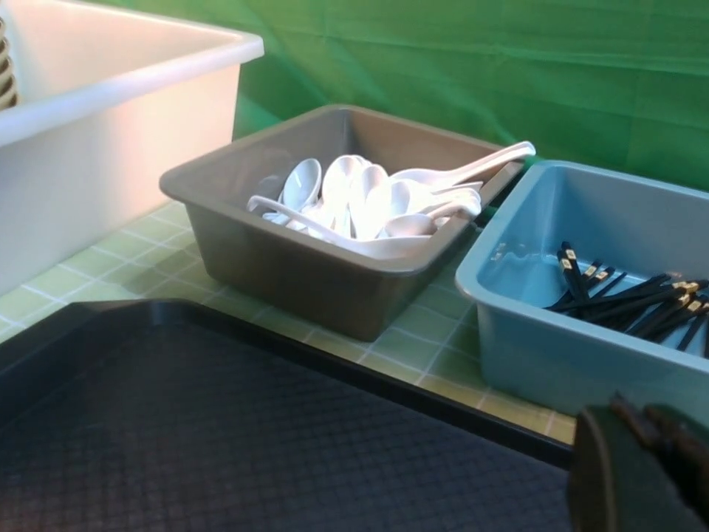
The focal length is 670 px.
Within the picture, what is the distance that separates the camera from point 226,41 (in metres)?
0.637

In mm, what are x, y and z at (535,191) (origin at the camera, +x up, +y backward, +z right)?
(65, -574, 156)

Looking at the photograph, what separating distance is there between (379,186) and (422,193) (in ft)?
0.135

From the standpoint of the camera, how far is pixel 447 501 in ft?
1.242

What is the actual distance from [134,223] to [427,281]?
27.5 centimetres

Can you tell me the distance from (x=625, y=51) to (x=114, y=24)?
0.476m

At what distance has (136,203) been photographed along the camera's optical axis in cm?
59.8

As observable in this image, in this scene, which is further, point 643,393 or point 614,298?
point 614,298

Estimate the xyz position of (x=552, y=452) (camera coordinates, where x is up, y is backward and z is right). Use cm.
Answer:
(-11.4, -40.3, 12.1)

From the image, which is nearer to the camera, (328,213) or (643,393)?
(643,393)

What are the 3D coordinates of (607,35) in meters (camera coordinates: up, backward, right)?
(0.201, -0.581, 0.220)

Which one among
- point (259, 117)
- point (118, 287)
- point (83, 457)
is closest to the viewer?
point (83, 457)

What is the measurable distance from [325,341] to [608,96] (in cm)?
34.4

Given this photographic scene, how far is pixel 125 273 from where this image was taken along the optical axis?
56.6cm

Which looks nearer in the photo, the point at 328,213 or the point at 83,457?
the point at 83,457

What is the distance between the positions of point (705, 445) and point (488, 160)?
57.0 centimetres

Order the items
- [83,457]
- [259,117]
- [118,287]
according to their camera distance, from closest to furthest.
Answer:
1. [83,457]
2. [118,287]
3. [259,117]

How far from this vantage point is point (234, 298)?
21.26 inches

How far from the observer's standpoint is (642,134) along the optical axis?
23.82 inches

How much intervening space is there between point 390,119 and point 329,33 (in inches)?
4.43

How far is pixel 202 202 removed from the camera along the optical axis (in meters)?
0.486

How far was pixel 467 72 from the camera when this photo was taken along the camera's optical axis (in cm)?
66.1

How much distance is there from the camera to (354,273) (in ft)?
1.492
